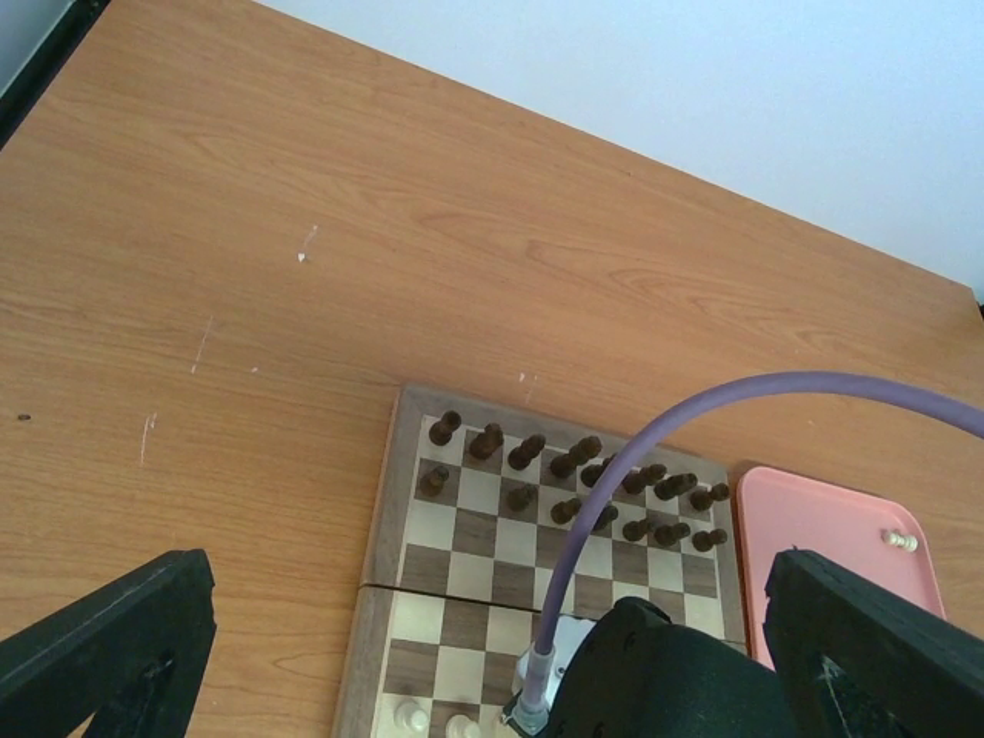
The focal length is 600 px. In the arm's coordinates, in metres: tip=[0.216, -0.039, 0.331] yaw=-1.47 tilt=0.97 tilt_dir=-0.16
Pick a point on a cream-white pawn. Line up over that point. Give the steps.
Cream-white pawn: at (411, 711)
Spot straight below the gripper: (304, 664)
Gap right in the picture: about 0.060 m
Gap up in the picture: about -0.025 m
Picture right, in the arm's axes = (cos(yaw), sin(yaw)) = (cos(-1.47), sin(-1.47)) = (0.101, -0.995)
Picture up, in the arm's axes = (-sin(yaw), cos(yaw)) = (0.995, 0.101)
Move = gap right * picture right + gap up * picture up = 0.060 * (0.101, -0.995) + (-0.025) * (0.995, 0.101) = (-0.019, -0.062) m
Goal = tip + move = (0.216, -0.039) + (-0.019, -0.062) = (0.197, -0.101) m
Distance to move = sqrt((-0.019)^2 + (-0.062)^2) = 0.065 m
Lined up before the move (within 0.02 m)? 0.065 >= 0.02, so no
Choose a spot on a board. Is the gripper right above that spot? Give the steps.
Board: at (463, 561)
Spot straight below the gripper: (304, 664)
Gap right in the picture: about 0.092 m
Gap up in the picture: about 0.063 m
Picture right, in the arm's axes = (cos(yaw), sin(yaw)) = (cos(-1.47), sin(-1.47)) = (0.101, -0.995)
Picture up, in the arm's axes = (-sin(yaw), cos(yaw)) = (0.995, 0.101)
Move = gap right * picture right + gap up * picture up = 0.092 * (0.101, -0.995) + 0.063 * (0.995, 0.101) = (0.072, -0.085) m
Goal = tip + move = (0.216, -0.039) + (0.072, -0.085) = (0.288, -0.124) m
Distance to move = sqrt(0.072^2 + (-0.085)^2) = 0.111 m
Lined up (within 0.02 m)? 0.111 >= 0.02, so no
